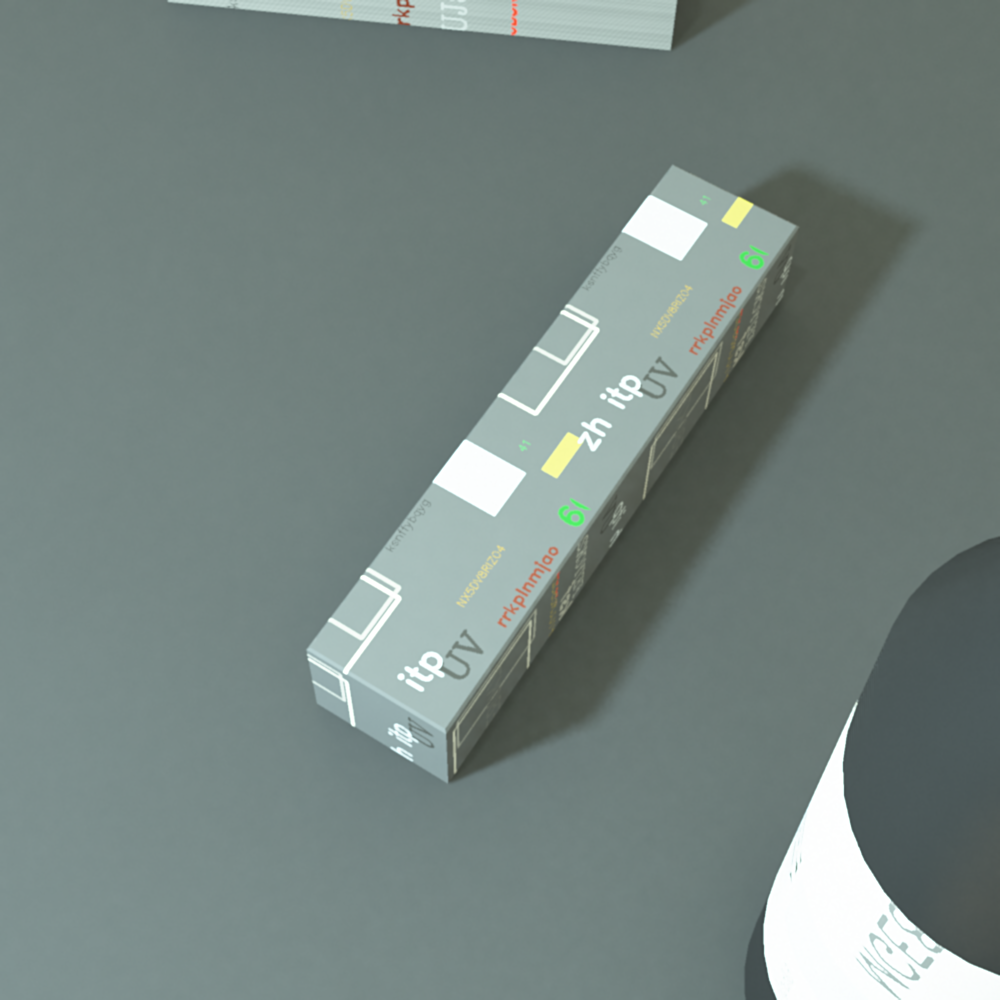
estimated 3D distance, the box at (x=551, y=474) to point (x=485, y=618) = 4.8 cm.
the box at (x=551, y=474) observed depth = 51.6 cm.
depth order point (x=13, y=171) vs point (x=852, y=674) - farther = Point (x=13, y=171).
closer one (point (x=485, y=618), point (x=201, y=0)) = Point (x=485, y=618).
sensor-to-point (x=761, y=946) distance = 45.6 cm.
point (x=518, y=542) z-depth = 50.5 cm.
